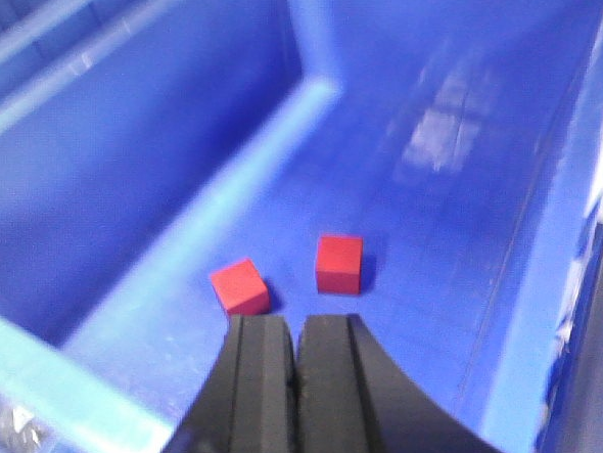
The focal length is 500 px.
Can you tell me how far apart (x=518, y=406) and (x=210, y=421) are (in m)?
0.15

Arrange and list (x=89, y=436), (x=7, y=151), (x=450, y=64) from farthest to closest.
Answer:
(x=450, y=64) > (x=7, y=151) > (x=89, y=436)

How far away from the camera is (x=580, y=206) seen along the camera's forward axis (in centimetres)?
24.8

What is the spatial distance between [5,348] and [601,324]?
14.88 inches

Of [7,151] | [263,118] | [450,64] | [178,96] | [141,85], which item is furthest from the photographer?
[263,118]

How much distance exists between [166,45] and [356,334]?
39.3 centimetres

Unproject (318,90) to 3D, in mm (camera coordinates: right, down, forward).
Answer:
(21, -165, 606)

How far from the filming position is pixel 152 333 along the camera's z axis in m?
0.41

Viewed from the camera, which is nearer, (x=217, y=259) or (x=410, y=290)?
(x=410, y=290)

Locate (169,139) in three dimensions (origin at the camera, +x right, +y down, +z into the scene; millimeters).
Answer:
(-125, -82, 471)

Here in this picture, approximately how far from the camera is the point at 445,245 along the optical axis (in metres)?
0.44

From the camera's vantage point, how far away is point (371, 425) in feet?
0.26

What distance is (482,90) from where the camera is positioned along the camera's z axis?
1.711 feet

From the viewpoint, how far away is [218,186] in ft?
1.69

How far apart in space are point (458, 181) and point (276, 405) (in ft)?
1.45

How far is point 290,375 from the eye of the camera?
0.312 ft

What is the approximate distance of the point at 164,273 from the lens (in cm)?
45.0

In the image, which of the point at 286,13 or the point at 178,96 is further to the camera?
the point at 286,13

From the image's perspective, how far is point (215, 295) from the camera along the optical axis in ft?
1.42

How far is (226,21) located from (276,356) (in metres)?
0.45

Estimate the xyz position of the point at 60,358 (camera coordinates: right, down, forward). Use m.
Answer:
(-0.101, 0.055, 0.211)

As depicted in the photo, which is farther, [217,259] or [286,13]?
[286,13]
